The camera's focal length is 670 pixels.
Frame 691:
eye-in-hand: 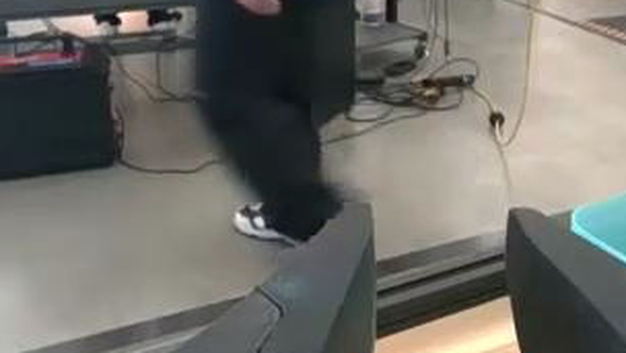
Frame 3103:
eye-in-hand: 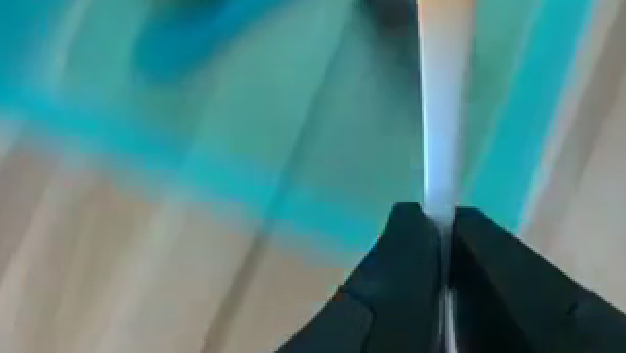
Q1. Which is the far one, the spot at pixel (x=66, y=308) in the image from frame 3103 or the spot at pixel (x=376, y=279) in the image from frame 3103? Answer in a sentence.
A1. Between the spot at pixel (x=66, y=308) in the image from frame 3103 and the spot at pixel (x=376, y=279) in the image from frame 3103, the more distant from the lens is the spot at pixel (x=66, y=308) in the image from frame 3103.

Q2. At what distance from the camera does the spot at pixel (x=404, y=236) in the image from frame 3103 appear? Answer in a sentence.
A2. The distance between the lens and the spot at pixel (x=404, y=236) in the image from frame 3103 is 0.09 meters.

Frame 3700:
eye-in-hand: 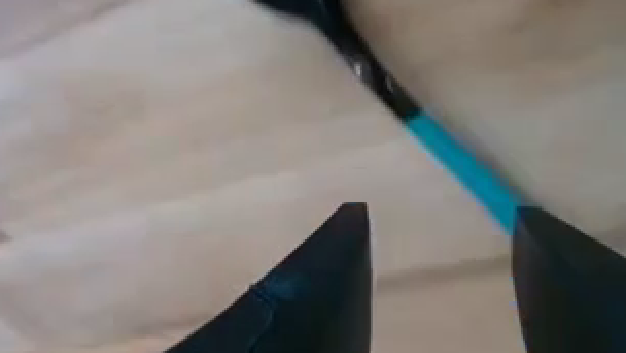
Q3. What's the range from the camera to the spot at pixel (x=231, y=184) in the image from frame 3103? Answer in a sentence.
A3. The photo places the spot at pixel (x=231, y=184) in the image from frame 3103 at a depth of 0.26 meters.

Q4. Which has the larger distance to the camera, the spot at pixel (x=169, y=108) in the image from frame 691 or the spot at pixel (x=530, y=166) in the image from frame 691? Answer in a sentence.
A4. Between the spot at pixel (x=169, y=108) in the image from frame 691 and the spot at pixel (x=530, y=166) in the image from frame 691, the one lying at greater depth is the spot at pixel (x=169, y=108) in the image from frame 691.

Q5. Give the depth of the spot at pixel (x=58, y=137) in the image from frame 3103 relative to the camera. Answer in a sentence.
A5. The scene depth at the spot at pixel (x=58, y=137) in the image from frame 3103 is 0.26 meters.

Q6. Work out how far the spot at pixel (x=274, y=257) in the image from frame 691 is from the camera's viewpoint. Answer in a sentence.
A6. The spot at pixel (x=274, y=257) in the image from frame 691 appears at a camera distance of 1.94 meters.

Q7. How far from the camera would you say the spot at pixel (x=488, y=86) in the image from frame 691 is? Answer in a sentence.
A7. The spot at pixel (x=488, y=86) in the image from frame 691 lies at roughly 3.06 meters from the camera.

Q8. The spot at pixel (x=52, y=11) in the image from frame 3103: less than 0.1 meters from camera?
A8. no

